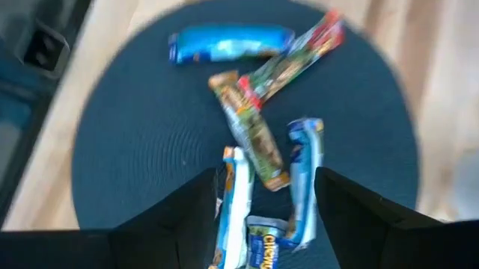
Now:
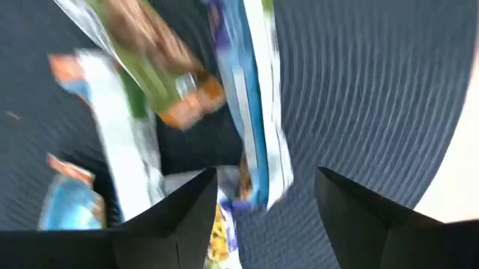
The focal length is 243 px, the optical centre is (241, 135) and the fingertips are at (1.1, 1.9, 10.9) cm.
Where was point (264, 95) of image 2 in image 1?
[311, 187]
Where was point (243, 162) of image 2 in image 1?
[291, 217]
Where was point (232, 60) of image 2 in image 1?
[299, 168]
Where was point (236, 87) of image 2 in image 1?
[298, 180]
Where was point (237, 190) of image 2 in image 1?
[285, 233]
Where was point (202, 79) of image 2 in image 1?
[281, 172]
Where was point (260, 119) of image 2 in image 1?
[309, 197]
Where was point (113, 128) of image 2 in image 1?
[240, 184]
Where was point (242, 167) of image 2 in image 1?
[290, 220]
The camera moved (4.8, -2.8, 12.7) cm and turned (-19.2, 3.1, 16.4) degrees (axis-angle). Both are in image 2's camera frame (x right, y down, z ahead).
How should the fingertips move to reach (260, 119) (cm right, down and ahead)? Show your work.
In image 1: (309, 197)
Lens distortion: small
Without the rotation = (309, 197) rotated by (19.2, -3.1, -16.4) degrees = (297, 96)
Parallax in x = 297 - 260 = 37 px
Pixels from centre = 297 - 241 = 56 px
Depth = (focal length * move right - pixels from centre * move ahead) / parallax = (243 * 4.8 - 56 * 12.7) / 37 = (1166.4 - 711.2) / 37 = 455.2 / 37 = 12.3 cm
Right of the camera = (x - centre x) * depth / focal length = (260 - 241) * 12.3 / 243 = 1.0 cm
Down from the camera = (y - centre y) * depth / focal length = (119 - 135) * 12.3 / 243 = -0.8 cm
Offset = (right, down, depth) - fingertips = (1.0, -0.8, 12.3) - (1.1, 1.9, 10.9) = (-0.1, -2.7, 1.4) cm
Would closing now pinch that exact spot? no
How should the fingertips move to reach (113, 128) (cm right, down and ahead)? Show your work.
In image 1: (240, 184)
Lens distortion: small
Without the rotation = (240, 184) rotated by (19.2, -3.1, -16.4) degrees = (229, 103)
Parallax in x = 229 - 113 = 116 px
Pixels from centre = 229 - 241 = -12 px
Depth = (focal length * move right - pixels from centre * move ahead) / parallax = (243 * 4.8 - (-12) * 12.7) / 116 = (1166.4 - (-152.4)) / 116 = 1318.8 / 116 = 11.4 cm
Right of the camera = (x - centre x) * depth / focal length = (113 - 241) * 11.4 / 243 = -6.0 cm
Down from the camera = (y - centre y) * depth / focal length = (128 - 135) * 11.4 / 243 = -0.3 cm
Offset = (right, down, depth) - fingertips = (-6.0, -0.3, 11.4) - (1.1, 1.9, 10.9) = (-7.1, -2.2, 0.5) cm
Would closing now pinch that exact spot? no
